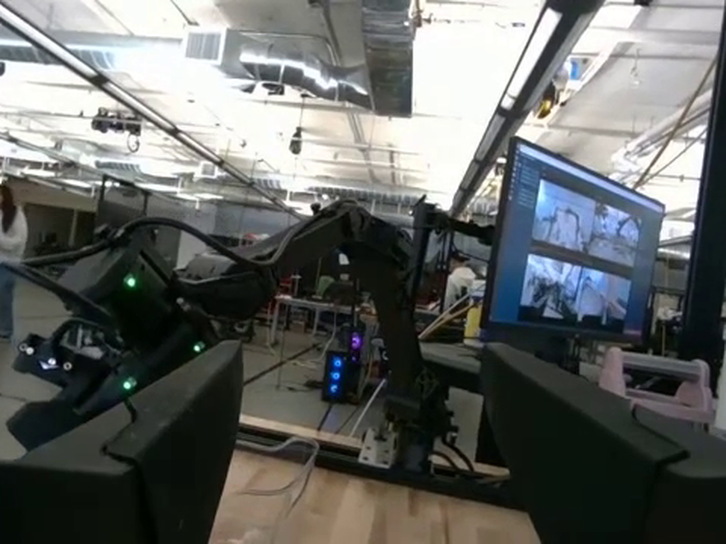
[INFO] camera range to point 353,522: 0.463 metres.
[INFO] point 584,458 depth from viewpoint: 0.075 metres.
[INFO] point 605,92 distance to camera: 3.507 metres.
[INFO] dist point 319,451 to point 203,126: 4.456 metres.
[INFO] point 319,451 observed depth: 0.603 metres.
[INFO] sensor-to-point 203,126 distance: 4.501 metres.
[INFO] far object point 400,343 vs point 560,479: Point 400,343.
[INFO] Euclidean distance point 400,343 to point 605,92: 3.543 metres.
